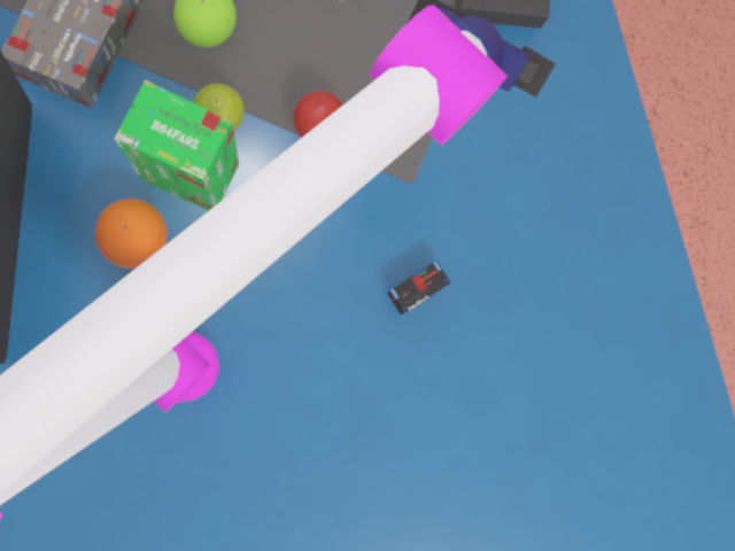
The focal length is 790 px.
Q1. Range to the box seen at (418, 287), in millimeters? No need to be exact. Format: JSON
A1. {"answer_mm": 927}

Q2. distance from camera to the point at (683, 286), in millimeters? No need to be exact. Format: JSON
A2. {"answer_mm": 1006}

Q3. Any idea how far the box seen at (418, 287) is from the point at (334, 13), in millimeters? No need to be exact. Format: JSON
A3. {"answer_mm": 366}

Q4. For this image, is the point at (334, 13) less than 400mm away from the camera? Format: JSON
A4. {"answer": false}

Q5. I'm wondering how far the point at (360, 519) is from the point at (93, 69). I need it in millimeters. No need to be exact. Format: JSON
A5. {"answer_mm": 605}

Q6. need distance the point at (318, 471) to the point at (138, 227)
I need it in millimeters. No need to be exact. Format: JSON
A6. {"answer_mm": 349}

